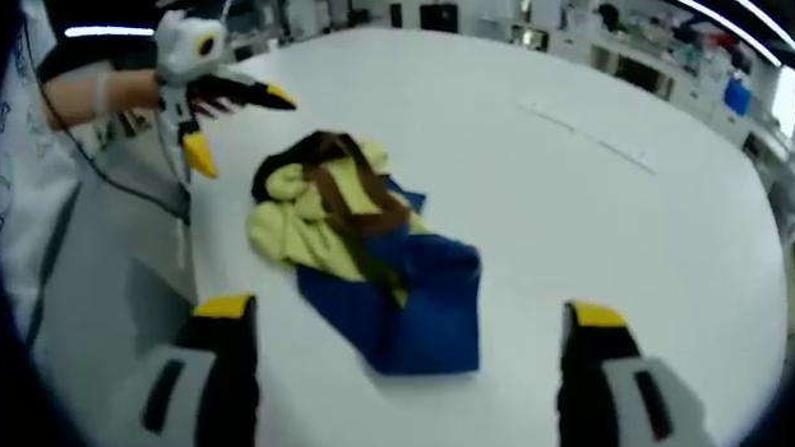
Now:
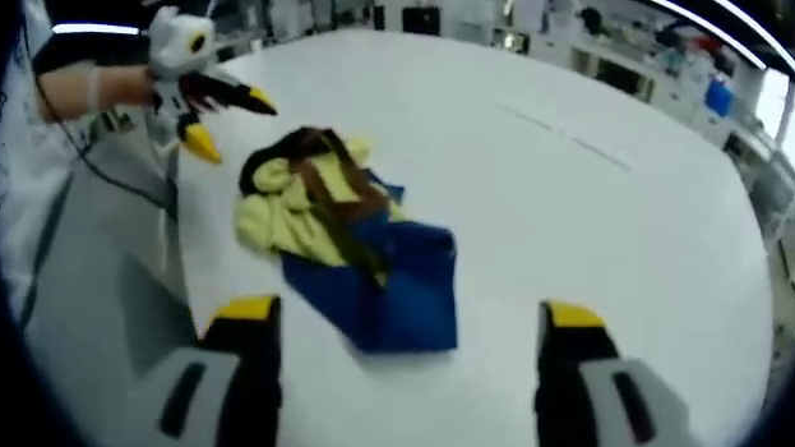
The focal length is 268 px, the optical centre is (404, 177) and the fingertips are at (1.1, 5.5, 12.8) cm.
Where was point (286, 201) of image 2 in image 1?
[300, 210]
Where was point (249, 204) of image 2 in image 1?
[262, 213]
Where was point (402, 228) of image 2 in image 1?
[424, 242]
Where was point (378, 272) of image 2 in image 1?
[398, 290]
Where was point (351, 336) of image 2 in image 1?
[369, 357]
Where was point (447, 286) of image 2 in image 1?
[470, 309]
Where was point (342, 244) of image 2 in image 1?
[359, 258]
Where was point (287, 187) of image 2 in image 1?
[302, 195]
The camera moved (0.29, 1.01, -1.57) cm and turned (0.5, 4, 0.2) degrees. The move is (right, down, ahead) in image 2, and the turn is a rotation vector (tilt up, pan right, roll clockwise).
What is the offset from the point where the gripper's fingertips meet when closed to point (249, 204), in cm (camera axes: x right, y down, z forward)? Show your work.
Same point in image 1: (262, 213)
Lens distortion: large, but it mostly cancels out here
With the camera's turn undone = (262, 213) rotated by (-0.5, -4, -0.2) degrees = (237, 217)
Parallax in y = 217 − 204 = 13 px
Pixels from centre = 217 − 177 = 40 px
Depth = (focal length × move down − pixels from centre × move ahead) / parallax = (268 × 1.01 − 40 × (-1.57)) / 13 = (270.68 − (-62.8)) / 13 = 333.48 / 13 = 25.7 cm
Right of the camera ≈ -17.0 cm
Down from the camera ≈ 3.0 cm
Offset = (right, down, depth) − fingertips = (-17.0, 3.0, 25.7) − (1.1, 5.5, 12.8) = (-18.1, -2.5, 12.9) cm
If I closed now, would that point be between the fingertips? no
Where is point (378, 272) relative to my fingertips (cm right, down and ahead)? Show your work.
Same point in image 1: (398, 290)
Lens distortion: too large to triangulate
Depth by eye ≈ 19.6 cm
Right of the camera ≈ -2.0 cm
Down from the camera ≈ 7.3 cm
Offset = (right, down, depth) − fingertips = (-2.0, 7.3, 19.6) − (1.1, 5.5, 12.8) = (-3.1, 1.8, 6.8) cm
If I closed now, would that point be between the fingertips? no
